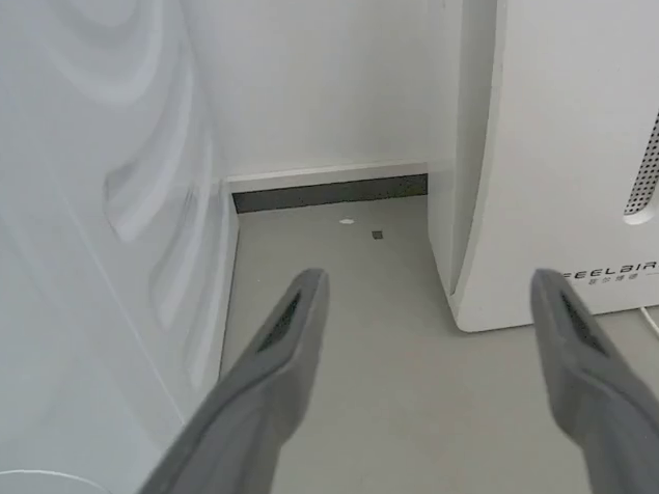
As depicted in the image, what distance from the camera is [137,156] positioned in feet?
1.561

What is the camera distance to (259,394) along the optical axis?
8.3cm

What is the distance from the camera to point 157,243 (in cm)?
49.7

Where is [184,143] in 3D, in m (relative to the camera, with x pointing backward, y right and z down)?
(-0.634, -0.166, -0.121)

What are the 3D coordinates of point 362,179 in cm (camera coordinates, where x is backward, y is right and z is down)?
(-88.7, 5.8, -11.8)

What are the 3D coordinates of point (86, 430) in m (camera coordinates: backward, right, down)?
(-0.400, -0.174, 0.133)

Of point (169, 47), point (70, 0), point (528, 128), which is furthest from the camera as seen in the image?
point (169, 47)

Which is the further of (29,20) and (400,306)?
(400,306)

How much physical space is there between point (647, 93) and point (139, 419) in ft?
1.590

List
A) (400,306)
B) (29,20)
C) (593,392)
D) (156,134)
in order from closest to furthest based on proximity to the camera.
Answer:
(593,392) → (29,20) → (156,134) → (400,306)

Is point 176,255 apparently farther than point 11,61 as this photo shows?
Yes

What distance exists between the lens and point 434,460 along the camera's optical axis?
0.526 meters

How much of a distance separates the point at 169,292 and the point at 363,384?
248mm

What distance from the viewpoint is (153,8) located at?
0.581 meters

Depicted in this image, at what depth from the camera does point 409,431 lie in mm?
556

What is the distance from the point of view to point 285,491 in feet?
1.730

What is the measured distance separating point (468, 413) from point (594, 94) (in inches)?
14.22

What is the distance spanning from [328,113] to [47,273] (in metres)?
0.577

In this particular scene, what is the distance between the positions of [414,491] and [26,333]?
369 mm

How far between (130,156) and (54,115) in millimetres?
123

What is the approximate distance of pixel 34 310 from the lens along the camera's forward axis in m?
0.320

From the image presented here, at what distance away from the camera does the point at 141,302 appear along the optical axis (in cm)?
43.6

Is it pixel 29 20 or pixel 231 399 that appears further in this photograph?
pixel 29 20
